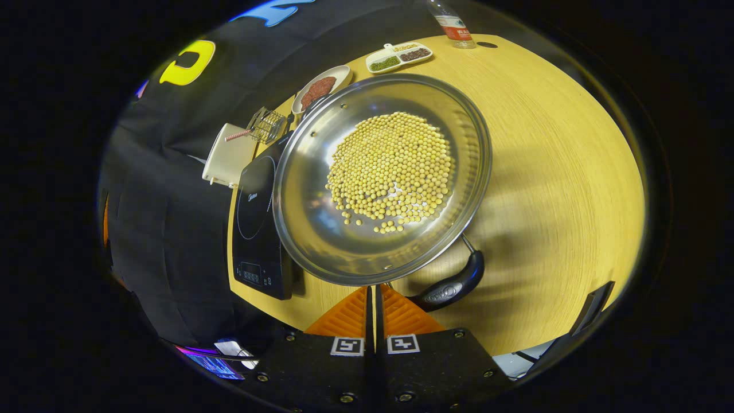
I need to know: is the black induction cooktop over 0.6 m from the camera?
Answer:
Nope
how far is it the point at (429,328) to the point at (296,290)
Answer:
About 0.286 m
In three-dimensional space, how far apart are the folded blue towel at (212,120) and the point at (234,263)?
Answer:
Folded blue towel not visible
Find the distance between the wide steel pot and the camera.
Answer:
About 0.230 m
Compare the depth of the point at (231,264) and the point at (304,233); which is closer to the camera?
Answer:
The point at (304,233)
